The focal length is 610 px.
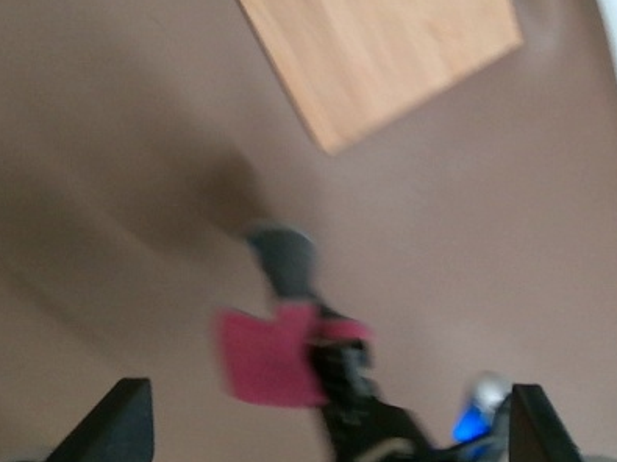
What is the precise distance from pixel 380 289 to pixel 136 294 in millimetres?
269

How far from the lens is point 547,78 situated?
0.643 metres

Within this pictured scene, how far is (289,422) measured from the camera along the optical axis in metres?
0.774

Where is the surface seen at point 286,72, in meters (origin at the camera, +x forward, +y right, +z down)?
(0.562, -0.020, -0.148)

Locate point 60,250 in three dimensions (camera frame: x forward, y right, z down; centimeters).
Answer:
(59.8, -23.2, 1.7)

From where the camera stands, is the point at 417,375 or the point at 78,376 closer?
the point at 78,376

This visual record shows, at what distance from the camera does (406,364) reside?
78.4 centimetres

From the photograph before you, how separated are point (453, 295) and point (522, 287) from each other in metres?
0.103

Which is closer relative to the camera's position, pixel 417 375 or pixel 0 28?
pixel 0 28

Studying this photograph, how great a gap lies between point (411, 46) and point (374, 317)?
32.6 cm

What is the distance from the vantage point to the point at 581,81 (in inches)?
25.85

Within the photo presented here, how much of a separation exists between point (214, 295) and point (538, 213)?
15.71 inches

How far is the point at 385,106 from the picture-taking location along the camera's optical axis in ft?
1.992

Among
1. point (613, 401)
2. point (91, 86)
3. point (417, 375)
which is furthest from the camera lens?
point (613, 401)

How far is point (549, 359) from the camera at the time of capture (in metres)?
0.859

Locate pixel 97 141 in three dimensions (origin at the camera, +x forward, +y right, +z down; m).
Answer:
(0.557, -0.187, -0.081)

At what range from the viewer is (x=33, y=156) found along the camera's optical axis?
21.61 inches

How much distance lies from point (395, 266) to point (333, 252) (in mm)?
83

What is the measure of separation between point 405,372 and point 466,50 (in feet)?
1.363

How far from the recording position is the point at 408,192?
0.665 m

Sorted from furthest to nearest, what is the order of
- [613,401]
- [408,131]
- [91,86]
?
[613,401] > [408,131] > [91,86]

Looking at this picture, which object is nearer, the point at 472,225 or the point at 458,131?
the point at 458,131

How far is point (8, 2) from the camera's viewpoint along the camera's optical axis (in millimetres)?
483
